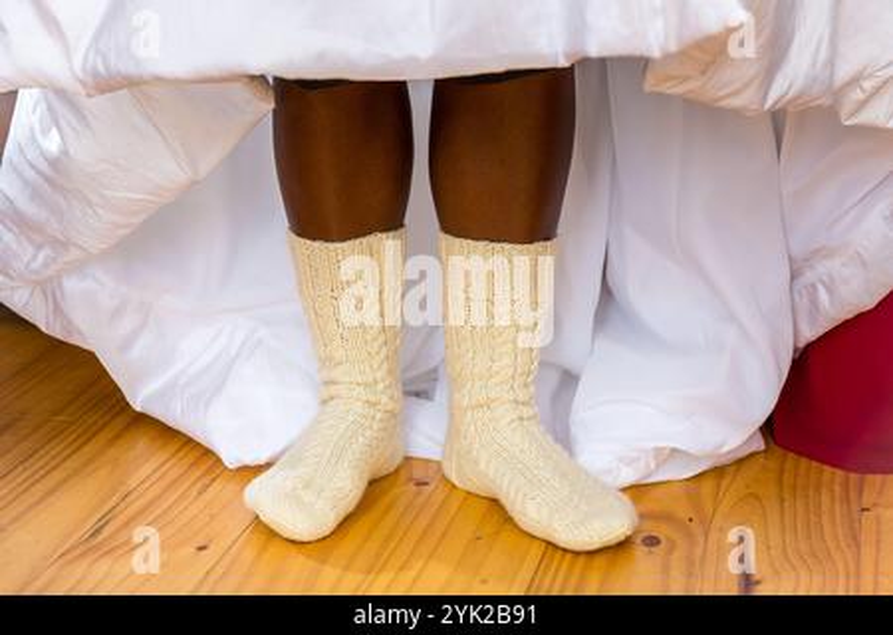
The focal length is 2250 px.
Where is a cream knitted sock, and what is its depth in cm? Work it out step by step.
Position in the image: (509, 405)
Edge pixels: (457, 239), (568, 548)
Size in pixels = sqrt((568 - 457)^2 + (548 - 239)^2) = 328 px
Real size ≈ 28.0 cm
Depth = focal length * real size / size in pixels = 2250 * 28.0 / 328 = 192.1 cm
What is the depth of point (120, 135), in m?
1.916
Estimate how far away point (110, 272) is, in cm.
210.0
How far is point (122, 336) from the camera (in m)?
2.101
